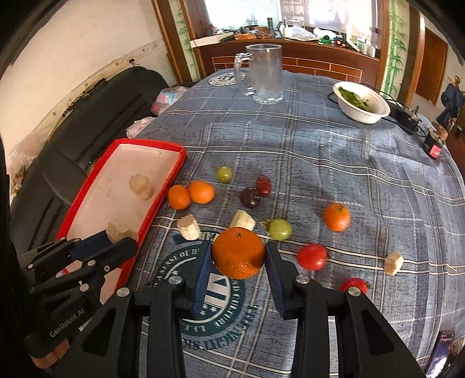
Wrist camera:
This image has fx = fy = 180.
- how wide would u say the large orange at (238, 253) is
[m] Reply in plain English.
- Width-wise, the large orange at (238, 253) comes in at 0.034 m.
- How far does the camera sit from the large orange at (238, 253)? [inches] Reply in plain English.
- The camera is separated from the large orange at (238, 253) by 4.1 in.
